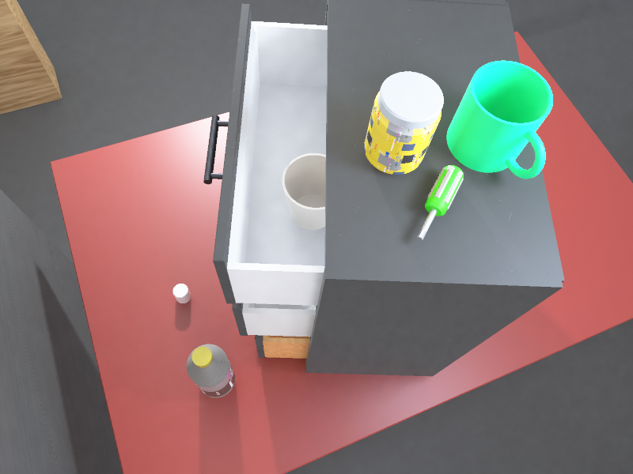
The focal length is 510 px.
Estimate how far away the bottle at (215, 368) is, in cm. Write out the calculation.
Actual size: about 6.3 cm
Opposite edges: (193, 380), (229, 362)
Apparent size = sqrt((229 - 193)^2 + (380 - 362)^2) = 40 px
Depth = focal length * actual size / apparent size = 510 * 6.3 / 40 = 80.3 cm
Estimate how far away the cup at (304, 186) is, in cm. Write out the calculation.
Actual size: about 10.1 cm
Opposite edges: (304, 155), (304, 228)
Apparent size = 228 - 155 = 73 px
Depth = focal length * actual size / apparent size = 510 * 10.1 / 73 = 70.6 cm
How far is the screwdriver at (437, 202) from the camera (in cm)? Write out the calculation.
Actual size: about 2.5 cm
Opposite edges: (427, 197), (448, 208)
Apparent size = sqrt((448 - 427)^2 + (208 - 197)^2) = 24 px
Depth = focal length * actual size / apparent size = 510 * 2.5 / 24 = 53.1 cm
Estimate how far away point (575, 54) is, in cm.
241.8
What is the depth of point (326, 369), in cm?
95.2
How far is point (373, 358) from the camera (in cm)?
85.9
